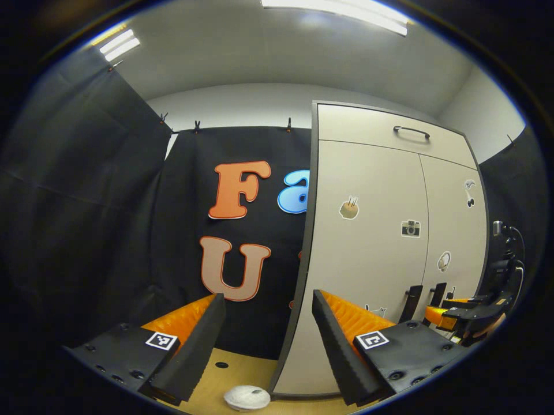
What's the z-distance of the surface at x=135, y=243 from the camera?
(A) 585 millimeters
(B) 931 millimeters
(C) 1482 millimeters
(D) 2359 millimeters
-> (A)
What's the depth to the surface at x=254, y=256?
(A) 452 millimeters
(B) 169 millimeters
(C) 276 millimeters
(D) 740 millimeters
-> (D)
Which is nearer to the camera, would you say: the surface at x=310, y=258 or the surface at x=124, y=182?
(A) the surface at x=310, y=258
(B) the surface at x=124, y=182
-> (A)
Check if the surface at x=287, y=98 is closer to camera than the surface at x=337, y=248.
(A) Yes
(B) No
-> (B)
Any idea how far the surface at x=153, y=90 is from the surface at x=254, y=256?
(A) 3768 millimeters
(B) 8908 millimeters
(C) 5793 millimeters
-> (A)
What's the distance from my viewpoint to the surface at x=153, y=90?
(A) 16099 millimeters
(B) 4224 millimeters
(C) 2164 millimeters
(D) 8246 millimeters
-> (C)
